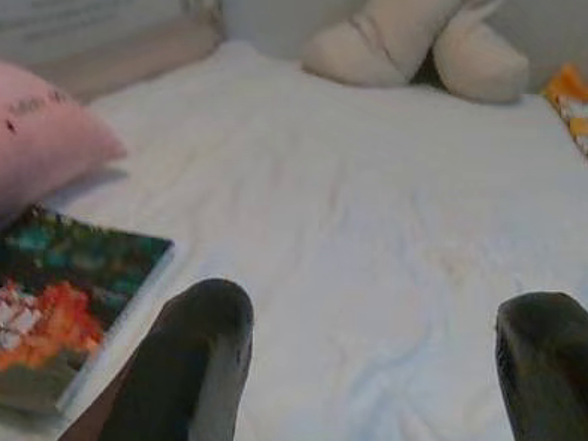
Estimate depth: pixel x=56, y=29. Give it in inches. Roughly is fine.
37in

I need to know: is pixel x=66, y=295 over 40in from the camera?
no

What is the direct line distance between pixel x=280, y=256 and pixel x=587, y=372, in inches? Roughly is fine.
21in

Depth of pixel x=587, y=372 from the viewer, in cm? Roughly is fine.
7cm

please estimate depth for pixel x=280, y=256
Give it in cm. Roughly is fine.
60cm

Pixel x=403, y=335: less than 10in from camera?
no

